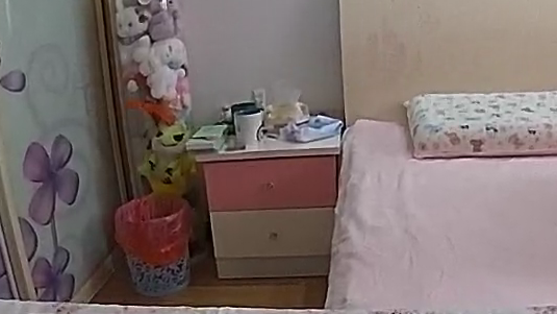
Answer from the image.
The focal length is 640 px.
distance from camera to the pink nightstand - 208.9 centimetres
